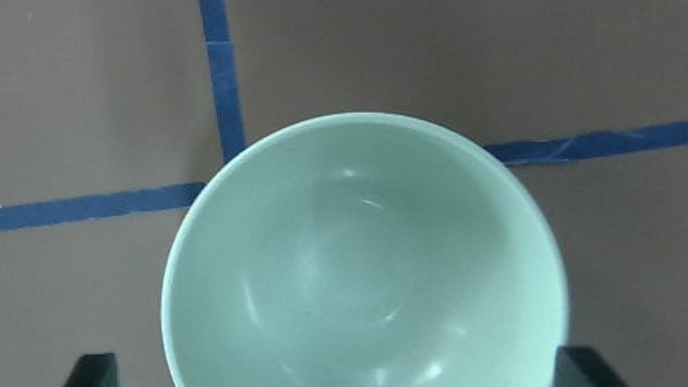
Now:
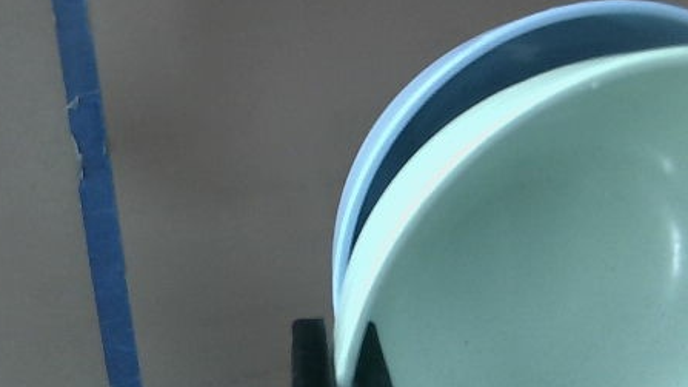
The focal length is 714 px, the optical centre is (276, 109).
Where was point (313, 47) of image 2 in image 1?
out of view
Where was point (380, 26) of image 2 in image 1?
out of view
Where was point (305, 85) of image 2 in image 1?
out of view
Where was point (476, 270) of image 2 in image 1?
out of view
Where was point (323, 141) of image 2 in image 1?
out of view
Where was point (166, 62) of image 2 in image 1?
out of view
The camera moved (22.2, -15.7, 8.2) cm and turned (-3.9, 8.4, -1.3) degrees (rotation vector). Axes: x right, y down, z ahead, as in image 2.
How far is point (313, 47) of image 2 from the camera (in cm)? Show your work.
In image 1: out of view, so can't triangulate
Depth ≈ 21.6 cm
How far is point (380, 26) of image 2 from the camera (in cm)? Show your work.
In image 1: out of view, so can't triangulate
Depth ≈ 21.8 cm
